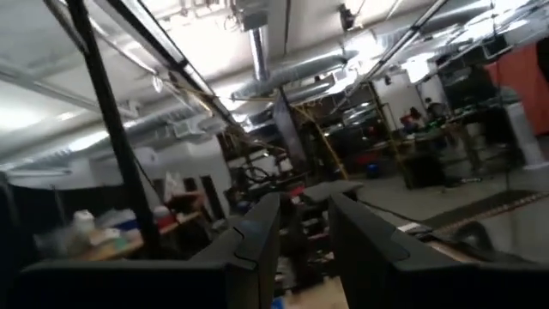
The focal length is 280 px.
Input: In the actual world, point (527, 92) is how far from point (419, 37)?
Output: about 1.64 metres
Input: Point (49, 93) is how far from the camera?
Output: about 2.84 metres
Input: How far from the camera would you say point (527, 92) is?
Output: about 3.77 metres
